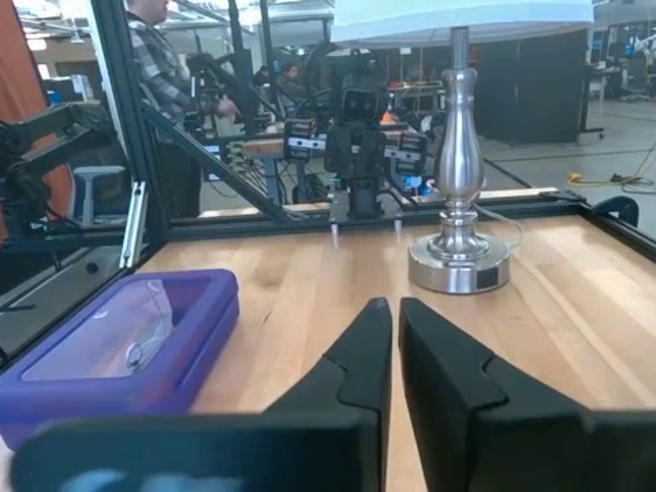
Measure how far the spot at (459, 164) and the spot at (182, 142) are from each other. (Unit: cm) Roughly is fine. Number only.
46
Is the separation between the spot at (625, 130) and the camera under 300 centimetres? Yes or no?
No
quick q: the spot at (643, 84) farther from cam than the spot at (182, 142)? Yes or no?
Yes
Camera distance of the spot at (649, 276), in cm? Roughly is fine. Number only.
49
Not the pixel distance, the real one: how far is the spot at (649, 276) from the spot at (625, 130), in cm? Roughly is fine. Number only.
520
